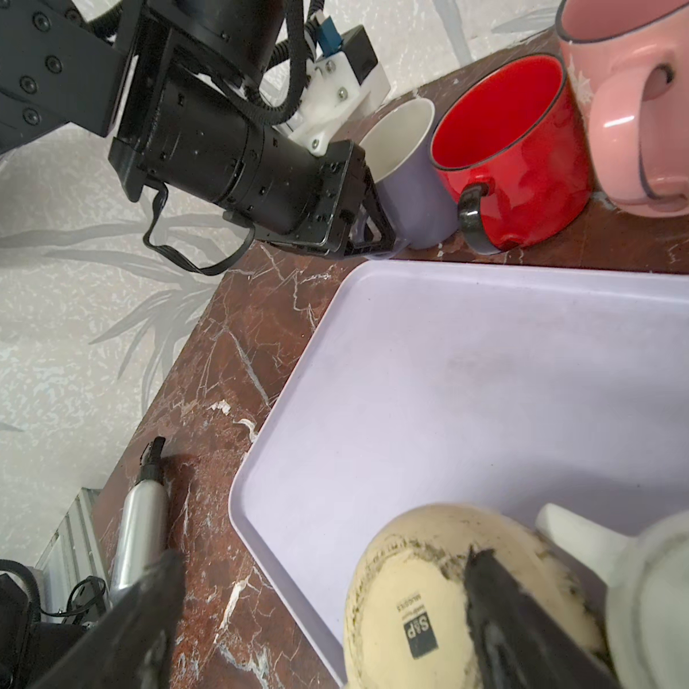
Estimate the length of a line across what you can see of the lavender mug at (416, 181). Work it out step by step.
Actual size ≈ 11.7 cm
Edge pixels: (392, 111), (438, 243)
Size in pixels = √((438 - 392)² + (243 - 111)²) = 140 px
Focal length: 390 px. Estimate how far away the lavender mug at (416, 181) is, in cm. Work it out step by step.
Depth = focal length · actual size / size in pixels = 390 · 11.7 / 140 = 32.6 cm
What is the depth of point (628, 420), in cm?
19.7
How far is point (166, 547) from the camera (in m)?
0.425
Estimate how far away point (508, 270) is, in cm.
27.5
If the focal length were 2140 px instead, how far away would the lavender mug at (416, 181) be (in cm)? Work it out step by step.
Depth = focal length · actual size / size in pixels = 2140 · 11.7 / 140 = 178.8 cm
